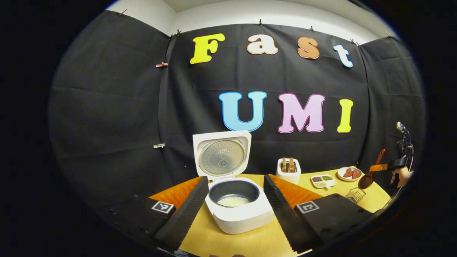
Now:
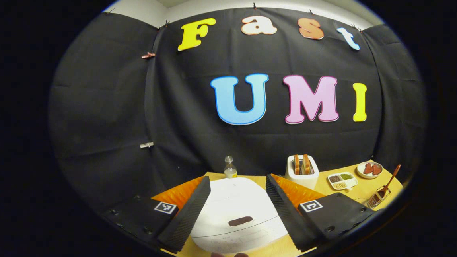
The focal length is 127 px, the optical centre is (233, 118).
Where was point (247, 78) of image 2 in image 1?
[249, 95]
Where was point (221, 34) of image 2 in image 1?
[229, 52]
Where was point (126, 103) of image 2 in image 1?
[142, 108]
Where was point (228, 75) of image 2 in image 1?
[234, 91]
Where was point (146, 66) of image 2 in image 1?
[160, 75]
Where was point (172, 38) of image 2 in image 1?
[184, 49]
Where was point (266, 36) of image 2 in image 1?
[268, 55]
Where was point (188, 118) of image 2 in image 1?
[198, 124]
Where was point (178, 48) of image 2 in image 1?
[190, 61]
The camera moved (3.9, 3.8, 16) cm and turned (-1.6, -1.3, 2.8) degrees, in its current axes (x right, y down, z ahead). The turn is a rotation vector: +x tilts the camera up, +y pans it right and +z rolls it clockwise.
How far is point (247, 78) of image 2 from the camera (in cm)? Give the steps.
Match in image 1: (249, 95)
Lens distortion: too large to triangulate
Estimated depth ~ 65.5 cm
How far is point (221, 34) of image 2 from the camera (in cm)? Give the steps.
Match in image 1: (229, 52)
Lens distortion: too large to triangulate
Estimated depth ~ 65.3 cm
